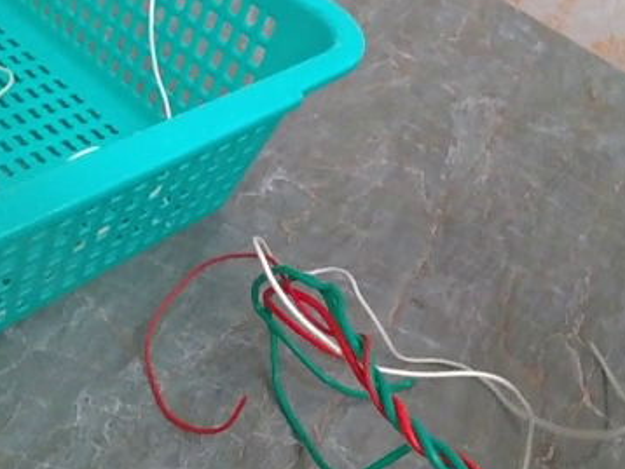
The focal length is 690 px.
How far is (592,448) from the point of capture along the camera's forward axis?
30.5 centimetres

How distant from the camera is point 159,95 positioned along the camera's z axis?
0.36 metres

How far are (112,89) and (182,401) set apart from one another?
0.633 feet

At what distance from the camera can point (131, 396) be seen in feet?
0.86

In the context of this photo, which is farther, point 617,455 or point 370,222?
point 370,222

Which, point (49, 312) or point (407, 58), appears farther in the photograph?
point (407, 58)

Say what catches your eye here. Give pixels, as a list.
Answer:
- cables (404, 415)

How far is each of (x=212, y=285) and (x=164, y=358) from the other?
4.6 cm

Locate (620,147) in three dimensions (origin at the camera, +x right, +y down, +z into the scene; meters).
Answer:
(0.213, -0.060, 0.495)

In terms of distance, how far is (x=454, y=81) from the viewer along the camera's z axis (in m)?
0.50

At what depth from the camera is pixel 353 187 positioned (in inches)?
15.25

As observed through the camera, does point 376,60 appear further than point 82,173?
Yes

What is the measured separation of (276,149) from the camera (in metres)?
0.39

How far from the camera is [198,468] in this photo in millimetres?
249

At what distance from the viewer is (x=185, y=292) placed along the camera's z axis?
0.30m

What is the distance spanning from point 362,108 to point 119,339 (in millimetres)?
235

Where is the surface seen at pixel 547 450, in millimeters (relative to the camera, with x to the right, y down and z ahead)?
(102, 94, 299)

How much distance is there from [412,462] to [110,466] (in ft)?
0.39
